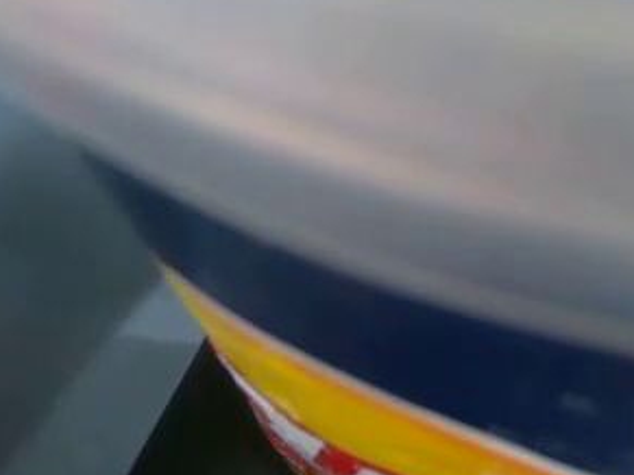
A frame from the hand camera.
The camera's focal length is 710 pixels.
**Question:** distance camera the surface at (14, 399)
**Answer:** It's 26.5 cm away.

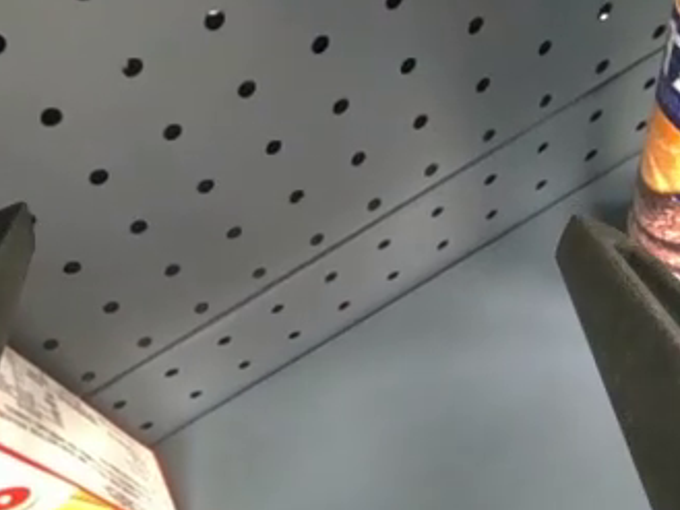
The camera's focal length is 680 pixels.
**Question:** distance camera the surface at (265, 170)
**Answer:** It's 21.9 cm away.

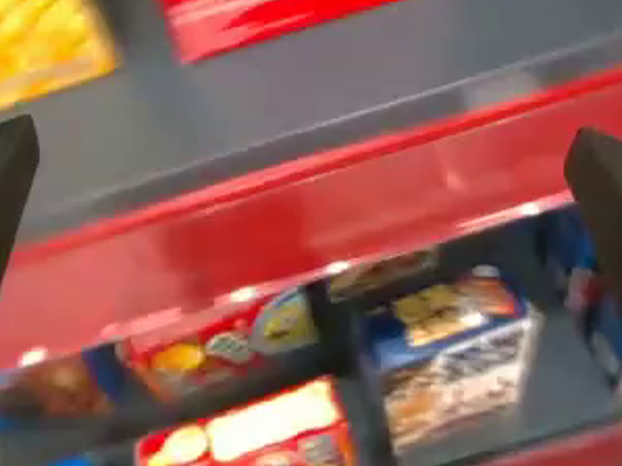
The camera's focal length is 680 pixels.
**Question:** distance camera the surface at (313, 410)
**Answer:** It's 47.2 cm away.

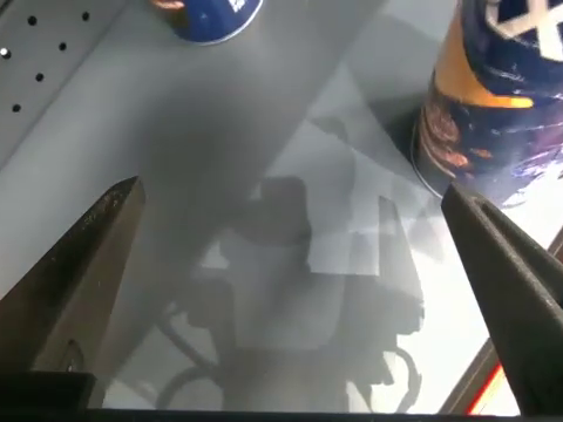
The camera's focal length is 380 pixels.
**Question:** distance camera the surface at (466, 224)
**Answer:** It's 11.5 cm away.

